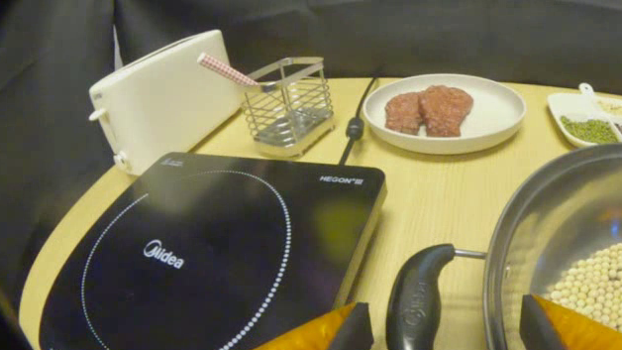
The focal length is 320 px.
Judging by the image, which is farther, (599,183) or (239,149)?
(239,149)

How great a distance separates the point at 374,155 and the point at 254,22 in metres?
0.473

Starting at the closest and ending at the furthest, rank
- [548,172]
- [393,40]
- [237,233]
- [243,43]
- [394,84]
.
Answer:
[548,172] → [237,233] → [394,84] → [393,40] → [243,43]

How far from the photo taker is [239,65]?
2.300 feet

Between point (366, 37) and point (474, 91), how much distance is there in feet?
0.793

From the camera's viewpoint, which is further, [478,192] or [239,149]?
[239,149]

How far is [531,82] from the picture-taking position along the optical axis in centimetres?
43.4

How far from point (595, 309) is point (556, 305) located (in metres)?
0.078

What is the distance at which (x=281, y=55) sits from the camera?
63.6 cm

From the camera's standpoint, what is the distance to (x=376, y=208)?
225 mm

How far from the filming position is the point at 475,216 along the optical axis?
241mm

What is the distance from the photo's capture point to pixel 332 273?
0.179 m

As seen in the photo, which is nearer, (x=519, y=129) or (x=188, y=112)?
(x=519, y=129)

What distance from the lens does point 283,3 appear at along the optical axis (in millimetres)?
553

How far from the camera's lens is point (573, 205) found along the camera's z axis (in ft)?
0.524

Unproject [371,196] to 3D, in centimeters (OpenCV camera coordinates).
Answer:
(4.4, 1.8, 22.7)

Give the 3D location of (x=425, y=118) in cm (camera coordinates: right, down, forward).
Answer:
(13.8, -8.0, 36.5)

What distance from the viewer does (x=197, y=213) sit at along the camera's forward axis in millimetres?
249

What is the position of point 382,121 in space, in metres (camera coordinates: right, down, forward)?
(0.092, -0.080, 0.403)

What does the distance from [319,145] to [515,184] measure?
0.808ft

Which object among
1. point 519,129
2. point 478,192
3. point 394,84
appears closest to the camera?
point 478,192

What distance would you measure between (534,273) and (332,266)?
5.19 inches

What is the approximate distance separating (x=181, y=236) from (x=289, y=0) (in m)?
0.533
